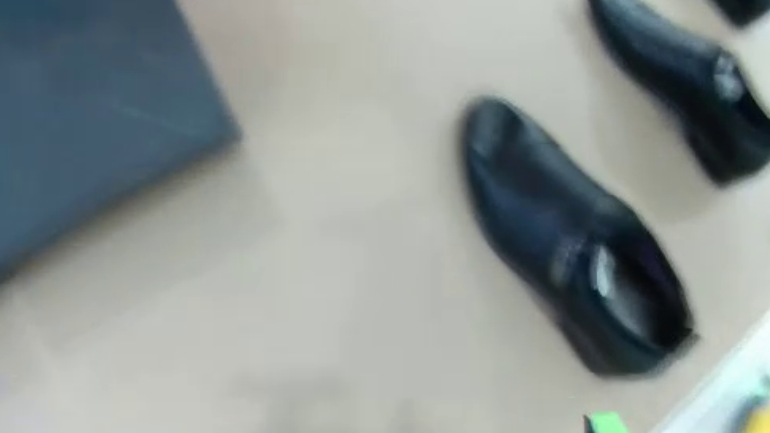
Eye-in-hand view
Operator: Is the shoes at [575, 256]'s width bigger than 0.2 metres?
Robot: no
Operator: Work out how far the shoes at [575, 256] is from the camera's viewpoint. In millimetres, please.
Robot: 405 millimetres from the camera.
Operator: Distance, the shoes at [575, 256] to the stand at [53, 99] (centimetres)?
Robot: ~39.7 centimetres
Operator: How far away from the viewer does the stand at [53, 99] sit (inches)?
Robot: The camera is 13.5 inches from the stand at [53, 99].
